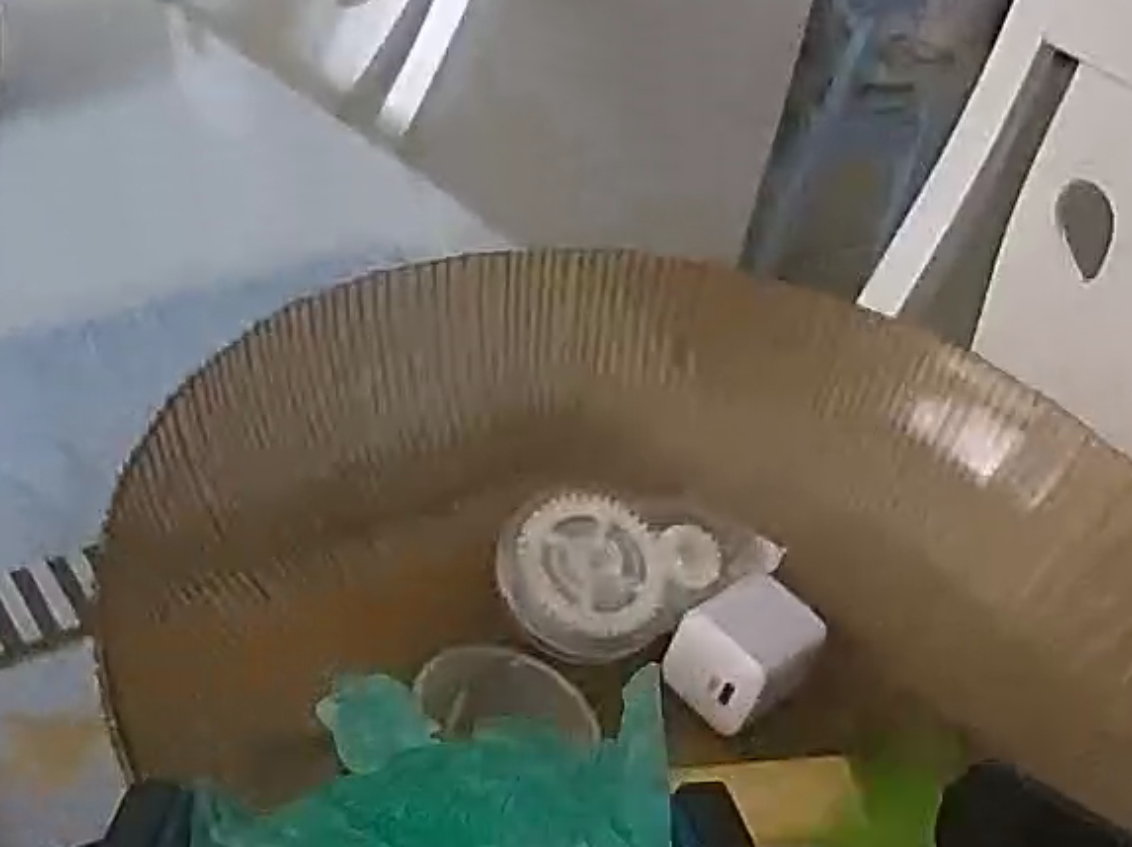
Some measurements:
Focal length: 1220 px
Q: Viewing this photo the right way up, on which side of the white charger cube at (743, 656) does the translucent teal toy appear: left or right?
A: Left.
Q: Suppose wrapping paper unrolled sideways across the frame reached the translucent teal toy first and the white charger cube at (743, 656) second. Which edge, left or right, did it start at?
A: Left.
